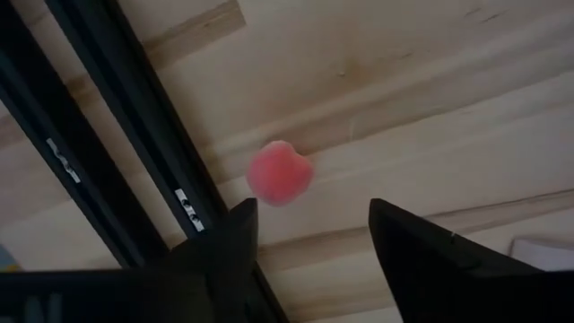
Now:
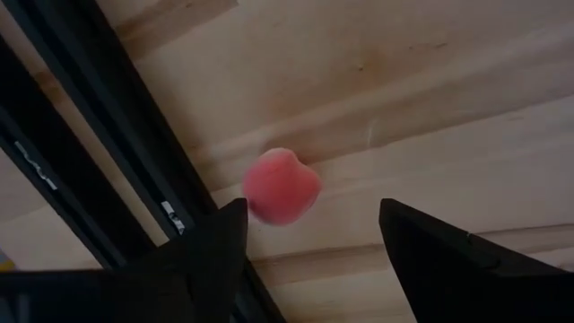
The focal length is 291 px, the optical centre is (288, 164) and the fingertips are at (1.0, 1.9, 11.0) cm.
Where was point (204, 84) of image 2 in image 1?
[214, 90]
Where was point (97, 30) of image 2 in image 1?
[130, 45]
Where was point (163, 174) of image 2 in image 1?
[179, 165]
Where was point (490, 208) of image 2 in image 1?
[452, 190]
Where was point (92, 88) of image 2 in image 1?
[125, 91]
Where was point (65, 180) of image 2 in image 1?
[89, 173]
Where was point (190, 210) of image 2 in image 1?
[201, 197]
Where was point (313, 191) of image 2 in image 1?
[307, 179]
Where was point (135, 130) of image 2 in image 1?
[158, 127]
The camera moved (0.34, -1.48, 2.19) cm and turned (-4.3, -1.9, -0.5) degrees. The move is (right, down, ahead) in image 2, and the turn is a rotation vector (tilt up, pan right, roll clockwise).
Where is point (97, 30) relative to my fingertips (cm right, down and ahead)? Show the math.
In image 1: (130, 45)
Lens distortion: small
Without the rotation = (130, 45) rotated by (4.3, 1.9, 0.5) degrees = (138, 20)
Parallax in x = 138 − 97 = 41 px
Pixels from centre = 138 − 288 = -150 px
Depth = (focal length × move right − pixels from centre × move ahead) ÷ parallax = (291 × 0.34 − (-150) × 2.19) ÷ 41 = (98.94 − (-328.5)) ÷ 41 = 427.44 ÷ 41 = 10.4 cm
Right of the camera = (x − centre x) × depth ÷ focal length = (97 − 288) × 10.4 ÷ 291 = -6.8 cm
Down from the camera = (y − centre y) × depth ÷ focal length = (30 − 164) × 10.4 ÷ 291 = -4.8 cm
Offset = (right, down, depth) − fingertips = (-6.8, -4.8, 10.4) − (1.0, 1.9, 11.0) = (-7.8, -6.7, -0.6) cm
Between the fingers? no
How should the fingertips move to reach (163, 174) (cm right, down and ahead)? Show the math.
In image 1: (179, 165)
Lens distortion: small
Without the rotation = (179, 165) rotated by (4.3, 1.9, 0.5) degrees = (190, 142)
Parallax in y = 142 − 174 = -32 px
Pixels from centre = 142 − 164 = -22 px
Depth = (focal length × move down − pixels from centre × move ahead) ÷ parallax = (291 × (-1.48) − (-22) × 2.19) ÷ (-32) = (-430.68 − (-48.18)) ÷ (-32) = -382.5 ÷ (-32) = 12.0 cm
Right of the camera = (x − centre x) × depth ÷ focal length = (163 − 288) × 12.0 ÷ 291 = -5.2 cm
Down from the camera = (y − centre y) × depth ÷ focal length = (174 − 164) × 12.0 ÷ 291 = 0.4 cm
Offset = (right, down, depth) − fingertips = (-5.2, 0.4, 12.0) − (1.0, 1.9, 11.0) = (-6.2, -1.5, 1.0) cm
Between the fingers? no
